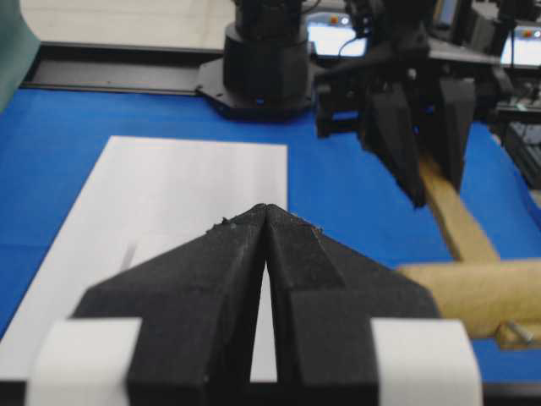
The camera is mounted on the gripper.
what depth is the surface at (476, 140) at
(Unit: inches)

28.6

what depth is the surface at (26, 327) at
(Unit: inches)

3.6

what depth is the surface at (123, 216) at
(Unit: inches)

21.8

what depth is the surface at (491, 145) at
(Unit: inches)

28.3

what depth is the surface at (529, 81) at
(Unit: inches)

35.9

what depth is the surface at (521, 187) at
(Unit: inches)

24.7

